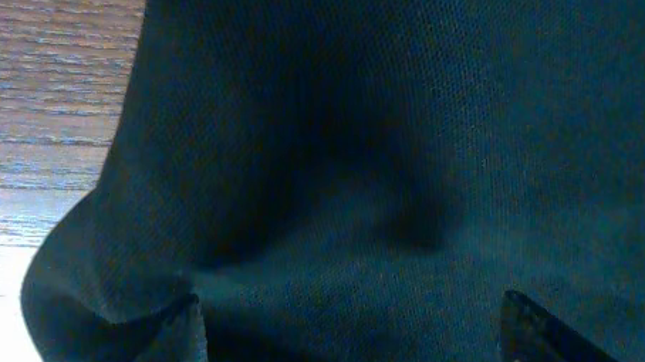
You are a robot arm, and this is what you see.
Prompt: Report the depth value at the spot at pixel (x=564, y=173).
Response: 119 mm

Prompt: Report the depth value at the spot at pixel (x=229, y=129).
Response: 115 mm

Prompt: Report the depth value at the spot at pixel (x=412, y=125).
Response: 115 mm

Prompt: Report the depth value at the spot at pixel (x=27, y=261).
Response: 129 mm

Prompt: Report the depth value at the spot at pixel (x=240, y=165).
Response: 116 mm

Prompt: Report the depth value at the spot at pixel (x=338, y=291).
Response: 129 mm

